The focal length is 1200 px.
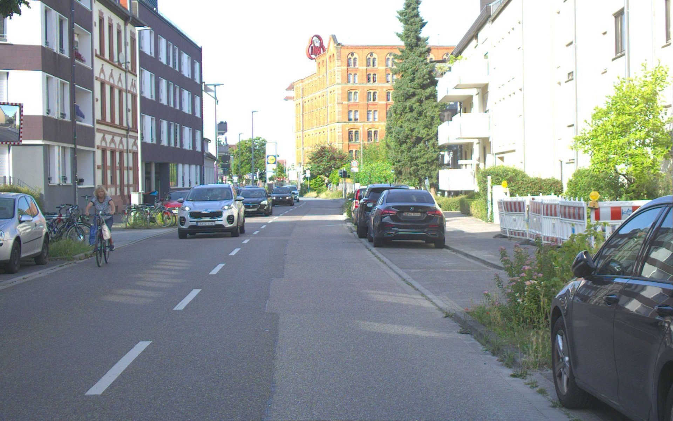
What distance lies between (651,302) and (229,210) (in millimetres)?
30798

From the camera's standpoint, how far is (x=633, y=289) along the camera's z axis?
6.62 meters

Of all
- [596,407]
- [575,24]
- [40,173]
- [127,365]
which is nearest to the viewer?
[596,407]

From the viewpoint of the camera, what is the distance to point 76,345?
11576 millimetres

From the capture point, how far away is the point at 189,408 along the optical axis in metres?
8.32

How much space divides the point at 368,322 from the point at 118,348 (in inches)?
125

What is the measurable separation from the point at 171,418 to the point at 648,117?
2078 cm

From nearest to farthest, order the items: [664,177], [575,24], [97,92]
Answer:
[664,177] → [575,24] → [97,92]

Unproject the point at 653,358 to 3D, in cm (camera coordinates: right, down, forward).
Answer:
(160, 75, 601)

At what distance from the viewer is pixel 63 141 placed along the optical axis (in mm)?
51199

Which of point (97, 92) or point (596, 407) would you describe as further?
point (97, 92)

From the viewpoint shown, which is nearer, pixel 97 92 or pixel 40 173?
pixel 40 173

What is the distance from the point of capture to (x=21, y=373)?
9938 millimetres

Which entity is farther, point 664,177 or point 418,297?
point 664,177

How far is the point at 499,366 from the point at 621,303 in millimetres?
3542

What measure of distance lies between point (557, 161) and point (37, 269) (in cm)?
2910

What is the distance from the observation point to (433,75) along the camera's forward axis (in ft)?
254

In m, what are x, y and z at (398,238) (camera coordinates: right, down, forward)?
(1.56, 0.78, 29.29)

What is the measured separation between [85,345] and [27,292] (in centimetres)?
661

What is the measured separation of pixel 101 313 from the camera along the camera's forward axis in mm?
14531

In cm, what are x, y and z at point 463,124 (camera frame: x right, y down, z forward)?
(746, -468, 6925)

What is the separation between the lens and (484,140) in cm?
6914

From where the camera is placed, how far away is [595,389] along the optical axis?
7.33 m
